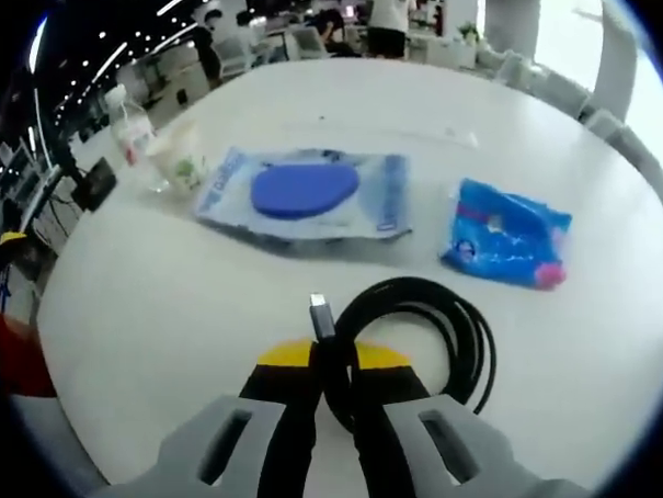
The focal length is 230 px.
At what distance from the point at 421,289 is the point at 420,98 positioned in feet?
1.324

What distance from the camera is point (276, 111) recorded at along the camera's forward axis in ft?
1.180

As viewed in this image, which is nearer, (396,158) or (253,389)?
(253,389)

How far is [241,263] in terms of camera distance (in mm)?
183

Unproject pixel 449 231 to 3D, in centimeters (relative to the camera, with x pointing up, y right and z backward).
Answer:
(1.2, 8.9, -16.0)

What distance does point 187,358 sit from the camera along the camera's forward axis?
0.138 metres

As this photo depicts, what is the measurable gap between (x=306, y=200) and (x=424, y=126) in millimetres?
228

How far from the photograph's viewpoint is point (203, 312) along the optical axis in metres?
0.160

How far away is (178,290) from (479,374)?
24.3cm

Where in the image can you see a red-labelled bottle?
[132,121]

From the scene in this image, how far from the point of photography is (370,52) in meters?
1.715

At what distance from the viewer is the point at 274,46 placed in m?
2.133

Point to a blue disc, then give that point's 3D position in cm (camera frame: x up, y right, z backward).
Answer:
[300,192], at (5.0, -2.7, -20.1)

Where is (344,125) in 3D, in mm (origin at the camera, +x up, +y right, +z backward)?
(175, 19, -298)

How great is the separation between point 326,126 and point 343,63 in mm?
525

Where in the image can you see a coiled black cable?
[432, 318]

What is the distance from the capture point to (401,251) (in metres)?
0.175

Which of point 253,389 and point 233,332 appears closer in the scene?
point 253,389

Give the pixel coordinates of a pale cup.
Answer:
(180, 154)

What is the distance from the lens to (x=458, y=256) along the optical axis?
157mm

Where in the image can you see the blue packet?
(504, 234)

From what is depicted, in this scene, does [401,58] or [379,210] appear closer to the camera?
[379,210]
